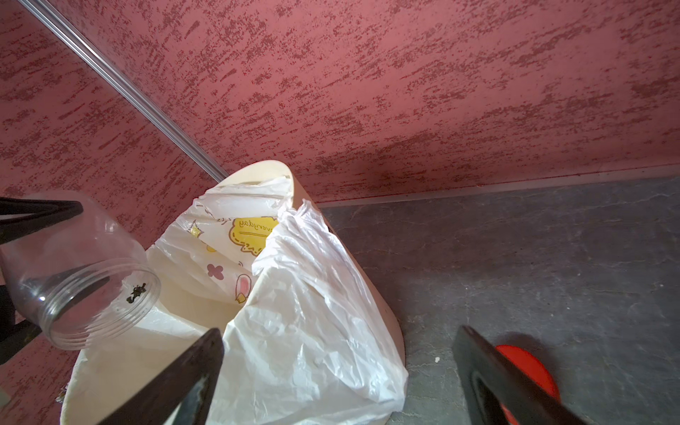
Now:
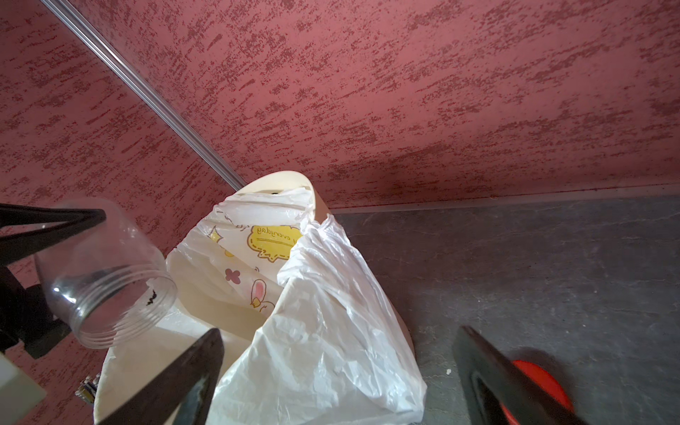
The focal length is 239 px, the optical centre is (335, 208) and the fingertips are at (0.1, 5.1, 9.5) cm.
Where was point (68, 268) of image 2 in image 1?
[37, 265]
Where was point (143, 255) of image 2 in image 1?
[122, 250]
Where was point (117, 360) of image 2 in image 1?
[89, 362]
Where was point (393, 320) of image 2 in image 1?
[373, 308]
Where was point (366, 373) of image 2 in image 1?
[347, 364]
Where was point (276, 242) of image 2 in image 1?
[260, 235]
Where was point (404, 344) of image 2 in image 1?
[385, 331]
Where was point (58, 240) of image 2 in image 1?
[27, 232]
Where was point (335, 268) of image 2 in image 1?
[312, 256]
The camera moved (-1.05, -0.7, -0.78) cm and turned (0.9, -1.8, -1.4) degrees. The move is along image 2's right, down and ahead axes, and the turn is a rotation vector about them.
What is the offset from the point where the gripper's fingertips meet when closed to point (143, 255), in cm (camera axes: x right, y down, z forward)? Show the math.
In image 1: (122, 250)
Lens distortion: small
Without the rotation = (122, 250) rotated by (-0.9, 1.8, 1.4) degrees = (134, 248)
Parallax in x = 134 - 143 = -9 px, too small to triangulate
Depth ≈ 20.9 cm
Right of the camera ≈ -16.9 cm
Down from the camera ≈ 3.9 cm
Offset = (right, down, depth) - fingertips = (-16.9, 3.9, 20.9) - (0.1, 5.1, 9.5) = (-17.0, -1.2, 11.4) cm
Would closing now pinch that exact spot? no
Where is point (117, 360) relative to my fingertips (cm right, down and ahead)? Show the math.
In image 1: (89, 362)
Lens distortion: small
Without the rotation = (89, 362) rotated by (-0.9, 1.8, 1.4) degrees = (98, 357)
Parallax in x = 98 - 117 = -19 px
Pixels from centre = 98 - 335 = -237 px
Depth = (focal length * move right - pixels from centre * move ahead) / parallax = (239 * (-1.05) - (-237) * (-0.78)) / (-19) = (-250.95 - 184.86) / (-19) = -435.81 / (-19) = 22.9 cm
Right of the camera ≈ -21.0 cm
Down from the camera ≈ 13.7 cm
Offset = (right, down, depth) - fingertips = (-21.0, 13.7, 22.9) - (0.1, 5.1, 9.5) = (-21.1, 8.6, 13.4) cm
Would closing now pinch that exact spot? no
